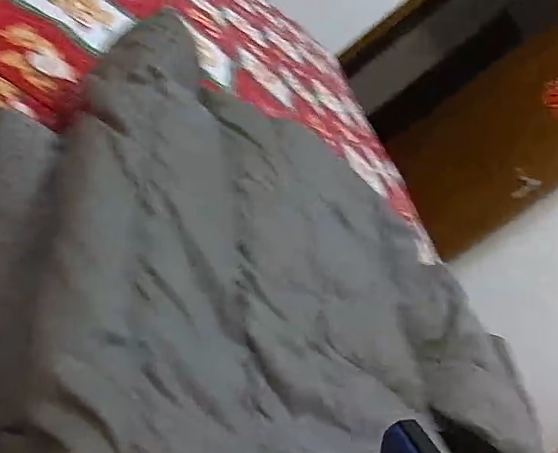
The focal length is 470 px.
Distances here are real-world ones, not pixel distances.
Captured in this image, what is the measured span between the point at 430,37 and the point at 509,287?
6.229 ft

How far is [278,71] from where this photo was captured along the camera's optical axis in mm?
603

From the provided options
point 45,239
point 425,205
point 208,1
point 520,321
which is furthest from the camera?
point 425,205

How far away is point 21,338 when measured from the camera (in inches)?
3.92

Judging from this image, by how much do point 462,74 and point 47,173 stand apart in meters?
3.246

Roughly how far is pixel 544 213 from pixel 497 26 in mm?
1593

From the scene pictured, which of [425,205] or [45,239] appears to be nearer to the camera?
[45,239]

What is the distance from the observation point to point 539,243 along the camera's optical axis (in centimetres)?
203.8

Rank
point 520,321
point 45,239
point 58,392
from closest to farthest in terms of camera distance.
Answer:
1. point 58,392
2. point 45,239
3. point 520,321

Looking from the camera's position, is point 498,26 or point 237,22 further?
point 498,26

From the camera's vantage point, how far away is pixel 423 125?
2.932 metres

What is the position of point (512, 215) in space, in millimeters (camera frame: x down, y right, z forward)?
(-82, 1184, 2197)

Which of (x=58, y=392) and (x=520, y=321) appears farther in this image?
(x=520, y=321)

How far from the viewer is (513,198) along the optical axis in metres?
2.195

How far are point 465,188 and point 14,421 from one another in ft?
8.540

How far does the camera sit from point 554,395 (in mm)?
1580

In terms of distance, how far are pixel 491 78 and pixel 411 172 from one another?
0.840m

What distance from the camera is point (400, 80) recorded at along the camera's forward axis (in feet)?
11.105

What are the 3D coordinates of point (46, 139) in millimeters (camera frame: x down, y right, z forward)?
(-33, -80, 151)

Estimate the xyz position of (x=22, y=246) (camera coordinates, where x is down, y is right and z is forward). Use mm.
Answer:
(4, -71, 118)

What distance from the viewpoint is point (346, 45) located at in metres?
2.271

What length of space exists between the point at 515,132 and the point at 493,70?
604 millimetres

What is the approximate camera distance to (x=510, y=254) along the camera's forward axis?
212.2 centimetres
